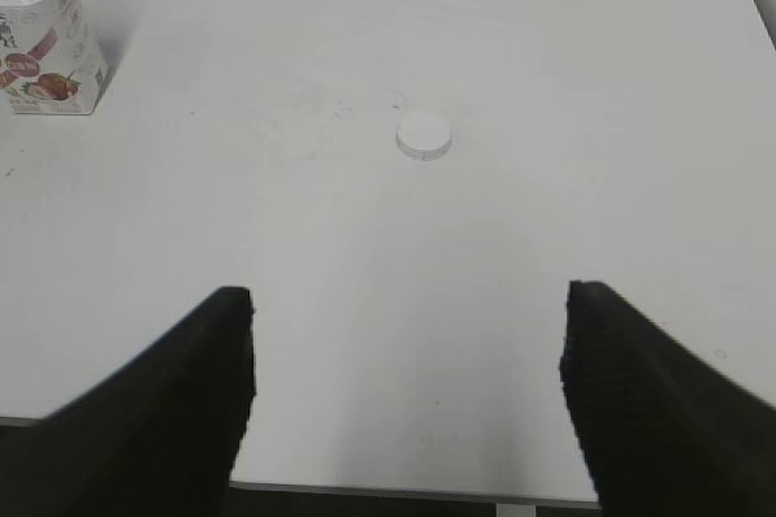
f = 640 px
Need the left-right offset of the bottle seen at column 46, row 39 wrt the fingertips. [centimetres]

left by 21.8

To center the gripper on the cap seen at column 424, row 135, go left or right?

right

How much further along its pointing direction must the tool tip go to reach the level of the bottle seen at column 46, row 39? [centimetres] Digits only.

30.3

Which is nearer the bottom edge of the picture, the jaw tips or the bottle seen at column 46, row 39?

the jaw tips

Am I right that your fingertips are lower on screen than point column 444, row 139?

yes

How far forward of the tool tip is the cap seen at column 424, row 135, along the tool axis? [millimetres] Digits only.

321

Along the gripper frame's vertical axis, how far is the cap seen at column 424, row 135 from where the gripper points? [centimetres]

down by 7.1

